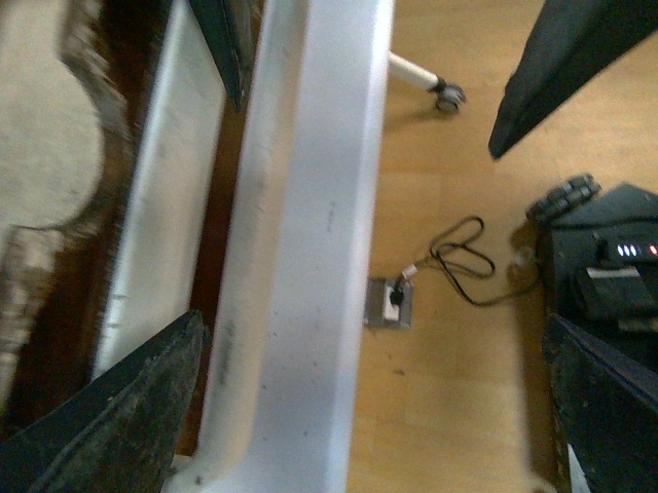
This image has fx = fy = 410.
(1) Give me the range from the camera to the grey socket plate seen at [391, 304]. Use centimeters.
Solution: Approx. 99.8 centimeters
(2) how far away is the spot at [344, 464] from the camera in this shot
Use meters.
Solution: Approx. 0.250 meters
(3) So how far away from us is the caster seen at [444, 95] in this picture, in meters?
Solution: Approx. 1.048 meters
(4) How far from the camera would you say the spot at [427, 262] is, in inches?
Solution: Approx. 39.5 inches
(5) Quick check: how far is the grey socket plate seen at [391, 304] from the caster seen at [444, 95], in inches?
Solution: Approx. 21.8 inches
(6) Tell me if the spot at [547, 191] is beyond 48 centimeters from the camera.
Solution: Yes
